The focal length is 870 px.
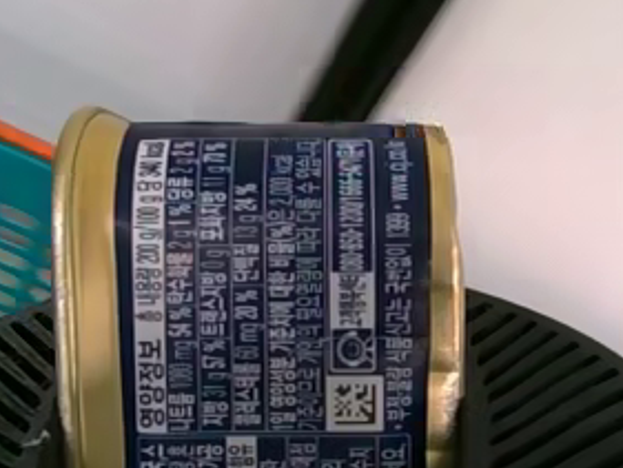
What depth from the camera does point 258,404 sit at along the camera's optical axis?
0.103 metres

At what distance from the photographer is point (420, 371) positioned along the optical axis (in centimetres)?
10.3

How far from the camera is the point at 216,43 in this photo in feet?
1.648

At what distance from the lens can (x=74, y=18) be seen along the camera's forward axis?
1.700 ft

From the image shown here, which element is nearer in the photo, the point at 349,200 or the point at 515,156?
the point at 349,200

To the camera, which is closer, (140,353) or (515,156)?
(140,353)

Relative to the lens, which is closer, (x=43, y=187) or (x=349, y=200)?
(x=349, y=200)

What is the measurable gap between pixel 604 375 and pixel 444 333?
22 mm

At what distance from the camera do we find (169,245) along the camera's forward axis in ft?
0.338

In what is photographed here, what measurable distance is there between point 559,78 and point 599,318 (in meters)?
0.176

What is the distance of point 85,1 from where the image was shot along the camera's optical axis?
50.8 centimetres

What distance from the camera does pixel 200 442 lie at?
4.04 inches

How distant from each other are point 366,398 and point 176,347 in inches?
0.93

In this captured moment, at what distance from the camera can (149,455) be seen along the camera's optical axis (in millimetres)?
103

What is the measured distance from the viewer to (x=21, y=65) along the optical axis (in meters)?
0.550

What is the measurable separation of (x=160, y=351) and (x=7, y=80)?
503 mm

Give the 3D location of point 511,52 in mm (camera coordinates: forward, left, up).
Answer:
(465, -106, 96)

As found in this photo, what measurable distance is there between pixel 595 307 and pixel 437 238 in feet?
1.592

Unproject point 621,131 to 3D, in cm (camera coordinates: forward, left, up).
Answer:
(47.6, -17.1, 5.6)

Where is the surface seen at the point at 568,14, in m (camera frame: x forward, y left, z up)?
(0.444, -0.131, 0.111)
